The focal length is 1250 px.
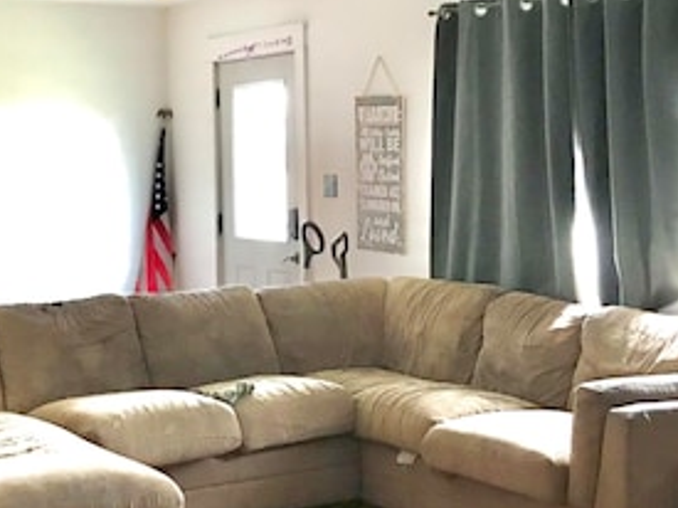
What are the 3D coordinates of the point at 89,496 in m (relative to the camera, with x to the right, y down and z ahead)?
(-0.72, 0.70, 3.59)

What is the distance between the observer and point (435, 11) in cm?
591

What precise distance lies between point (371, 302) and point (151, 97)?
2831 millimetres

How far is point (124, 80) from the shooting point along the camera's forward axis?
7803mm

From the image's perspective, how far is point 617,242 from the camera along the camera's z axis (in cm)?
502

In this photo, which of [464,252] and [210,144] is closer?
[464,252]

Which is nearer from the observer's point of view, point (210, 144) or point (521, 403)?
point (521, 403)

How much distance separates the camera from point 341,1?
6531mm

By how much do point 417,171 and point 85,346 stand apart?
79.5 inches

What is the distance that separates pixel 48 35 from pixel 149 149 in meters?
1.01

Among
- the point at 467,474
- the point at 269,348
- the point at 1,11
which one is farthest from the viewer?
the point at 1,11

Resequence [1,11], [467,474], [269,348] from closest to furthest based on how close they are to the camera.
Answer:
[467,474] → [269,348] → [1,11]

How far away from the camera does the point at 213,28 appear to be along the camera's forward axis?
7548 mm

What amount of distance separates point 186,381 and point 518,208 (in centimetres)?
158

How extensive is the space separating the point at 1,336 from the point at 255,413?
102 centimetres

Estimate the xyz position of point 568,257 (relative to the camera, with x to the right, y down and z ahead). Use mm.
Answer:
(926, 8, 5279)

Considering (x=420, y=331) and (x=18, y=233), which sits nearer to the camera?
(x=420, y=331)

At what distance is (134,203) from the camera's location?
7914 mm

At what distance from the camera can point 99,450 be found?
156 inches

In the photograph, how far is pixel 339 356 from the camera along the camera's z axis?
561cm

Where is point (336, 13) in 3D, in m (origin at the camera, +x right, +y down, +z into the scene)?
(-0.01, -1.27, 6.57)

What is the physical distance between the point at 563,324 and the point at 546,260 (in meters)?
0.49

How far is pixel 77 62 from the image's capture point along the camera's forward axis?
298 inches
